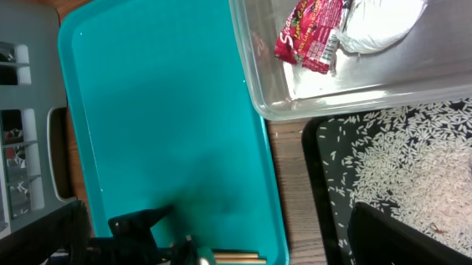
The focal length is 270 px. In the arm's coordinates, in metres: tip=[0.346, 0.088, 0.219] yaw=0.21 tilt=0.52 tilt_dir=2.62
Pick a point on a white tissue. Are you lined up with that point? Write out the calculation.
White tissue: at (390, 6)
Where the gripper would land: (297, 131)
Gap right in the image ≈ 0.076 m
Gap up in the image ≈ 0.115 m
Image right, in the arm's axes = (cos(yaw), sin(yaw)) = (cos(0.21), sin(0.21)) = (0.978, 0.208)
Image up, in the arm's axes = (-sin(yaw), cos(yaw)) = (-0.208, 0.978)
Move = gap right × image right + gap up × image up = 0.076 × (0.978, 0.208) + 0.115 × (-0.208, 0.978) = (0.050, 0.128) m
Target = tip + move = (0.346, 0.088) + (0.050, 0.128) = (0.396, 0.216) m
Distance to move = √(0.050² + 0.128²) = 0.137 m
Lined up (within 0.02 m)? 0.137 ≥ 0.02, so no
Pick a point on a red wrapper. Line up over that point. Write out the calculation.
Red wrapper: at (306, 43)
Where the gripper would land: (297, 131)
Gap right in the image ≈ 0.008 m
Gap up in the image ≈ 0.093 m
Image right, in the arm's axes = (cos(yaw), sin(yaw)) = (cos(0.21), sin(0.21)) = (0.978, 0.208)
Image up, in the arm's axes = (-sin(yaw), cos(yaw)) = (-0.208, 0.978)
Move = gap right × image right + gap up × image up = 0.008 × (0.978, 0.208) + 0.093 × (-0.208, 0.978) = (-0.012, 0.093) m
Target = tip + move = (0.346, 0.088) + (-0.012, 0.093) = (0.334, 0.181) m
Distance to move = √((-0.012)² + 0.093²) = 0.094 m
Lined up before moving (within 0.02 m)? 0.094 ≥ 0.02, so no
